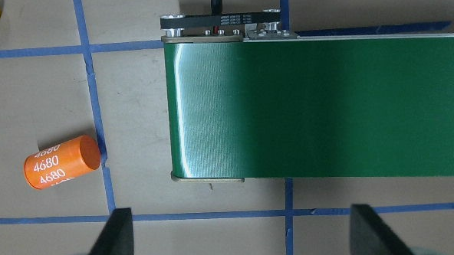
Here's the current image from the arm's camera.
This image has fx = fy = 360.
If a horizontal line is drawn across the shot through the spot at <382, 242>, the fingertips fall above it.
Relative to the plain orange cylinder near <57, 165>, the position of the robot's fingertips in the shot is lower.
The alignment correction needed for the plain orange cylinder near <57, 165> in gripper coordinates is 19.7 cm left and 6.7 cm down.
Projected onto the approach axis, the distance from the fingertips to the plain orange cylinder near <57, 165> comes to 25.8 cm.
